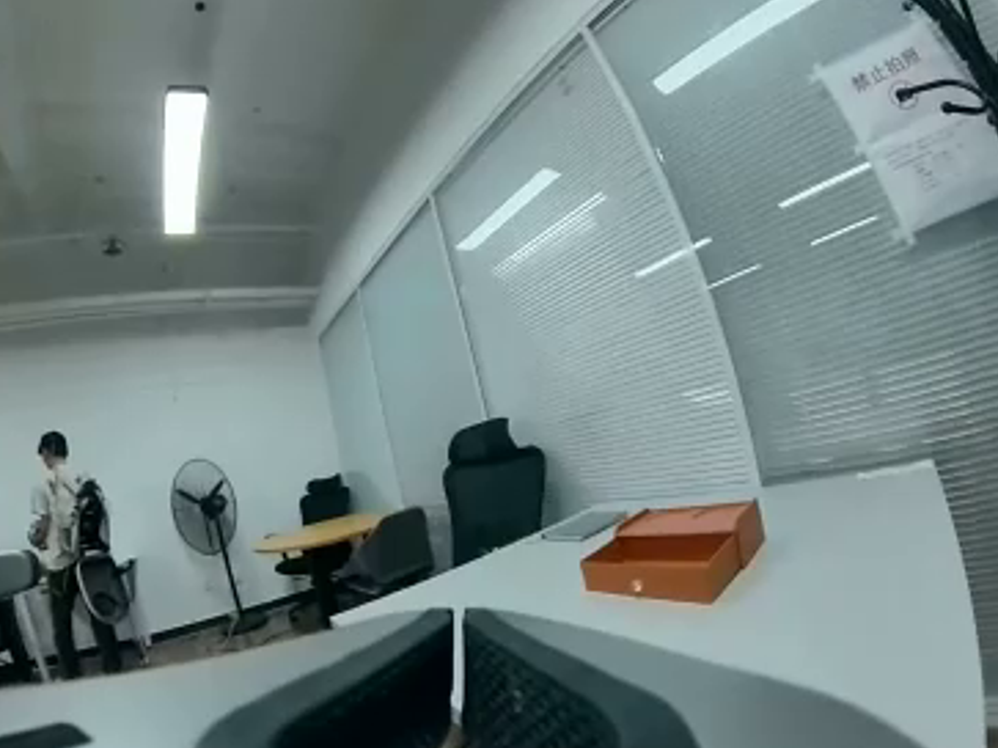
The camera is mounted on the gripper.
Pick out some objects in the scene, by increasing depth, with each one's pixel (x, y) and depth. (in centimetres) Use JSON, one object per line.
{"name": "orange box", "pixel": [683, 554], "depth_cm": 67.8}
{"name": "gray tablet", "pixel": [581, 526], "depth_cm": 114.9}
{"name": "black office chair", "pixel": [493, 488], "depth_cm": 170.2}
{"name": "black office chair", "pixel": [397, 554], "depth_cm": 215.2}
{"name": "wooden table", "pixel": [345, 529], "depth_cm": 266.3}
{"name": "black standing fan", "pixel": [202, 499], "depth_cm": 315.6}
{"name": "black office chair", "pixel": [325, 499], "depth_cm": 363.1}

